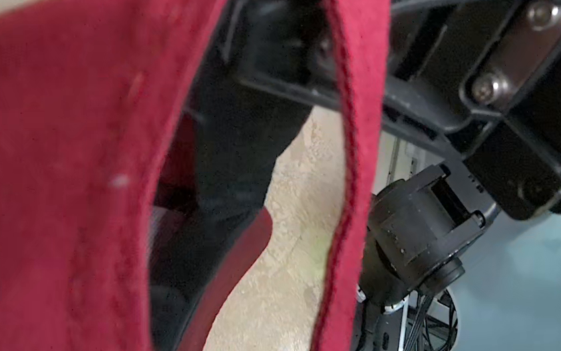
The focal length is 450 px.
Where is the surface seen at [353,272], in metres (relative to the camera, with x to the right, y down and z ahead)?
(0.013, 0.015, 0.078)

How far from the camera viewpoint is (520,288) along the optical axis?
53.1 centimetres

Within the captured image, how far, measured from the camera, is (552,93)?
106 mm

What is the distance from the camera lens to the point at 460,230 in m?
0.34

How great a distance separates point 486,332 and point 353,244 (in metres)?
0.48

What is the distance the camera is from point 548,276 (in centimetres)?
55.6

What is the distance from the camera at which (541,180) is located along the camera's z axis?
110mm

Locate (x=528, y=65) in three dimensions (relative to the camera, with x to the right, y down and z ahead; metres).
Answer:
(0.059, -0.025, 0.098)

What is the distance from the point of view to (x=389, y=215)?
36.3 centimetres

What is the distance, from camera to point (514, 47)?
9.9 centimetres

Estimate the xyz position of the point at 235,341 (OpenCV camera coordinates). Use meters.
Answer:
(-0.034, 0.129, 0.399)

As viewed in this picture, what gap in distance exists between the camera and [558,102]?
10.6 centimetres

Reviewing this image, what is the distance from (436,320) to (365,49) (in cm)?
46.0

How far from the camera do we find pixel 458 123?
109 mm
